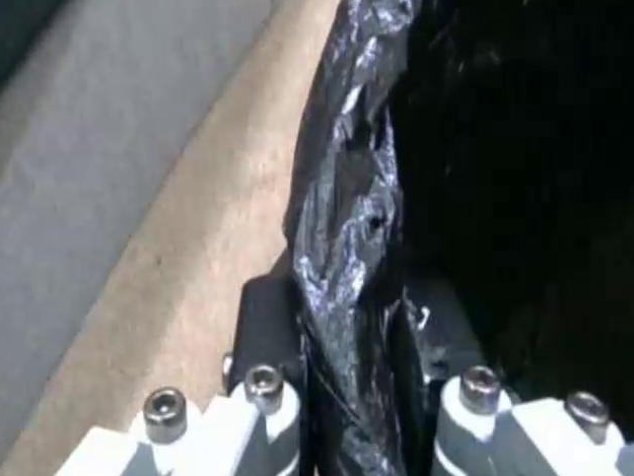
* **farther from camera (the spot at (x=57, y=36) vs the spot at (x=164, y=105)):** spot at (x=164, y=105)
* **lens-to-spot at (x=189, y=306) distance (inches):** 17.2
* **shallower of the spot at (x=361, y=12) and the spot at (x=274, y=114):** spot at (x=361, y=12)
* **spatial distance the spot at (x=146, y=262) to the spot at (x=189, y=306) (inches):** 2.3
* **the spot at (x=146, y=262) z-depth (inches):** 18.1
